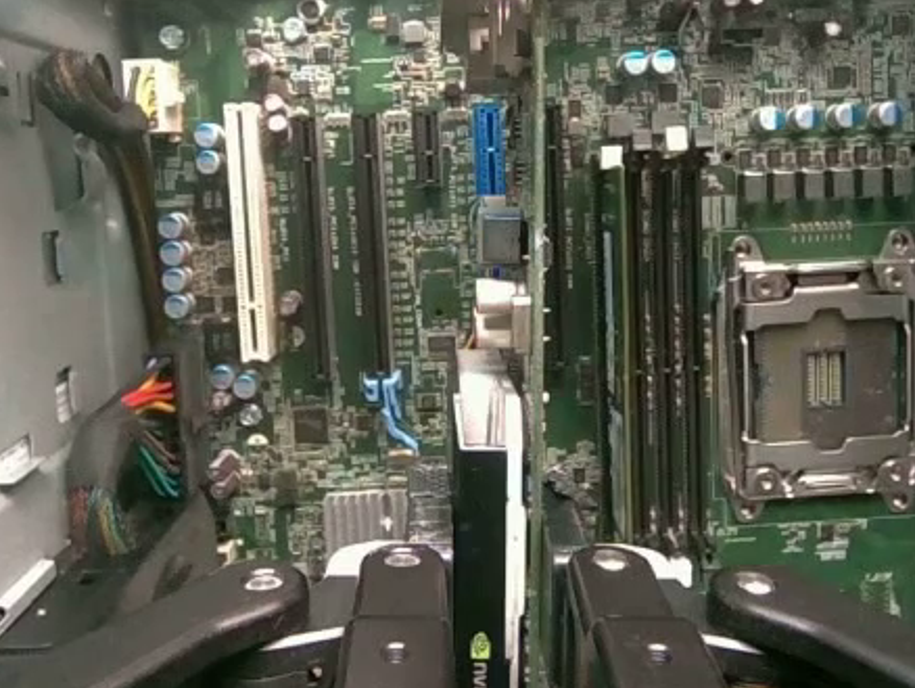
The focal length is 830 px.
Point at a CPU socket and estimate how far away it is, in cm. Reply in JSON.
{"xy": [819, 339], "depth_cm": 28.8}
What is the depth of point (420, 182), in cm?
27.7
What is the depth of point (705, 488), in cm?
29.1
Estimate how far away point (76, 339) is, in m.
0.238
